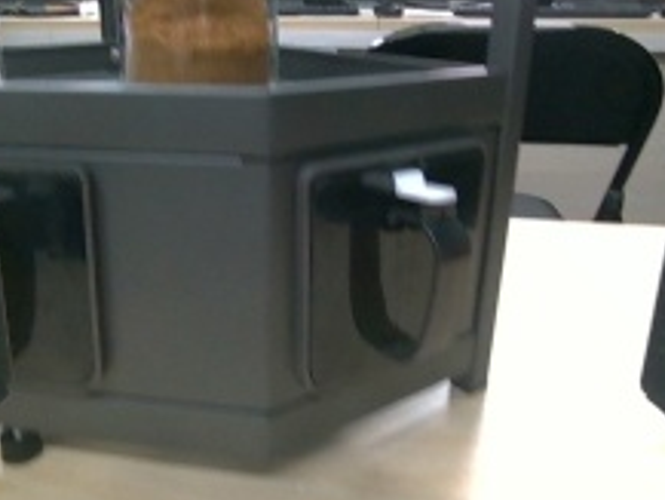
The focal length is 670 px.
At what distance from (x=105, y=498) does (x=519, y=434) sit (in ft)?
0.451

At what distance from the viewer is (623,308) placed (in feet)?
1.096

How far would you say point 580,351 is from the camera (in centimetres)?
29.0

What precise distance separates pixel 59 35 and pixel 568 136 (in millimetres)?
1214

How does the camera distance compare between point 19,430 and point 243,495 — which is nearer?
point 243,495

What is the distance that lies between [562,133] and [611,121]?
0.063m

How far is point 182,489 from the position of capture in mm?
209

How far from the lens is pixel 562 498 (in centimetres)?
20.4

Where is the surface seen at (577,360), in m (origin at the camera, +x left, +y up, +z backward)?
(-0.097, -0.044, -0.282)

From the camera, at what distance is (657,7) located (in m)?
1.645

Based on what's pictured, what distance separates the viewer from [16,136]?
0.646 feet

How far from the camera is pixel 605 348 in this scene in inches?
11.61

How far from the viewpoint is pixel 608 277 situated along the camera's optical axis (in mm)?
370

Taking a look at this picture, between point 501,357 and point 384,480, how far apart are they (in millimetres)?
96

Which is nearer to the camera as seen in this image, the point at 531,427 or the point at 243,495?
the point at 243,495

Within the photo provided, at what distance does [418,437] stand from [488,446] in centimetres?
2.2

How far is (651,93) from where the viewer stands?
35.94 inches

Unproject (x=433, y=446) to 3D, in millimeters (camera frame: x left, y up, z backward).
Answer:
(-32, -64, -225)

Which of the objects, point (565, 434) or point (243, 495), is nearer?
point (243, 495)

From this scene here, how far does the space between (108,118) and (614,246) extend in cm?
32.6

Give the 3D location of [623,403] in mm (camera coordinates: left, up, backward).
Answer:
(-104, -55, -255)
